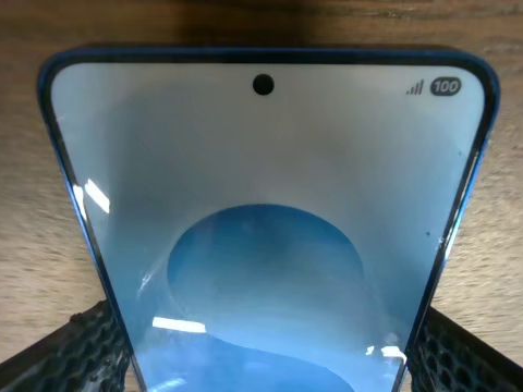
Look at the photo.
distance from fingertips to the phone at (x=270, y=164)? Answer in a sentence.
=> The straight-line distance between the gripper tips and the phone at (x=270, y=164) is 5.0 cm.
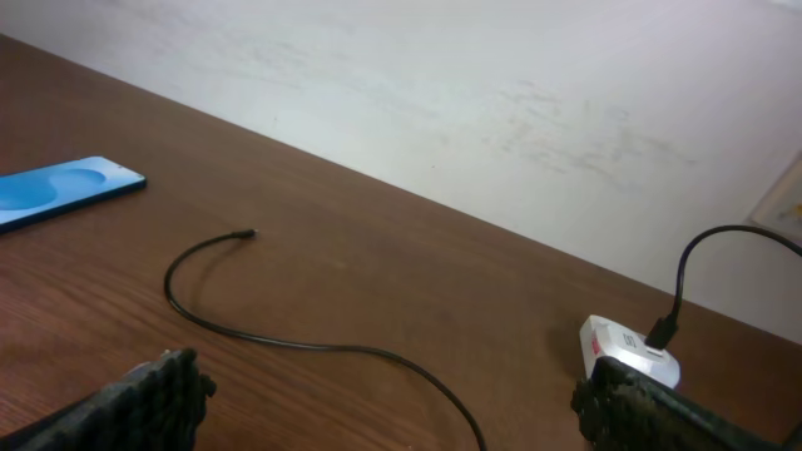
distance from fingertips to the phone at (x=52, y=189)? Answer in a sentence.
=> The straight-line distance between the gripper tips and the phone at (x=52, y=189) is 43.9 cm.
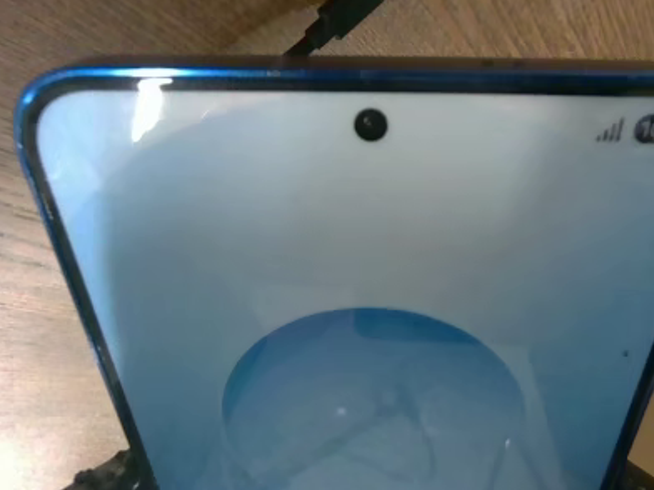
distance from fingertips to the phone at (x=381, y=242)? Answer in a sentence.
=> The straight-line distance between the gripper tips and the phone at (x=381, y=242) is 5.1 cm.
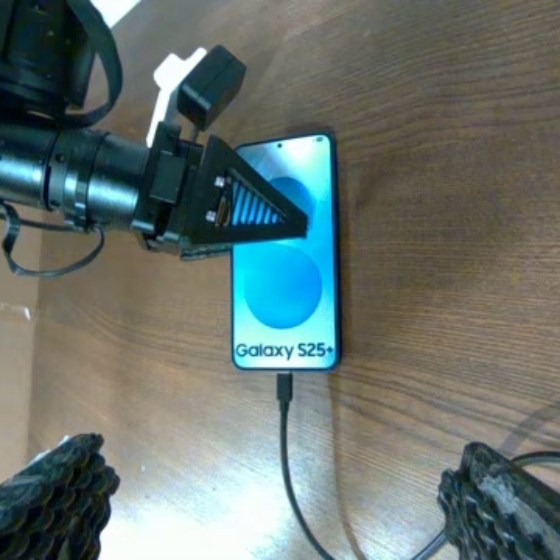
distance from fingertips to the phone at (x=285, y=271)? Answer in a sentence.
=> The straight-line distance between the gripper tips and the phone at (x=285, y=271) is 24.7 cm.
